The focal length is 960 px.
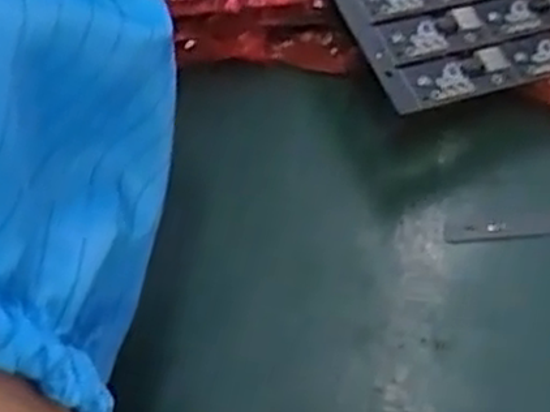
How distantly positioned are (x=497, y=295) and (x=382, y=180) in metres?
0.04

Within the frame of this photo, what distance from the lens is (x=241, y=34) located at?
230mm

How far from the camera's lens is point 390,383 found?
0.20 m

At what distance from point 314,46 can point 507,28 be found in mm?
46

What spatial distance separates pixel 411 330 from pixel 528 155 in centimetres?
5.0

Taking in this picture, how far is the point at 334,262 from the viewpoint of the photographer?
209 millimetres

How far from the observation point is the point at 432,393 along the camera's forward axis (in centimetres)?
19.4

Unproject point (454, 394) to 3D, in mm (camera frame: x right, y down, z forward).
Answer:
(36, 38, 193)

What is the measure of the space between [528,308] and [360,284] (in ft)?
0.12

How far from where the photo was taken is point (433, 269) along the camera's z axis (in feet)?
0.68

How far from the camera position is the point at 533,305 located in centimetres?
20.0

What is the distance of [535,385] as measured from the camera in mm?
193

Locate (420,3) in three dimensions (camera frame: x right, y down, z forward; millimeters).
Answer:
(32, -45, 215)

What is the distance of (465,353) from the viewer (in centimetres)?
19.7

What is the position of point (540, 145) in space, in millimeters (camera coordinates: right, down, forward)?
(60, -14, 217)

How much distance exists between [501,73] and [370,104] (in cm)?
3.3

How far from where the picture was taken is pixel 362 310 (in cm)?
20.3
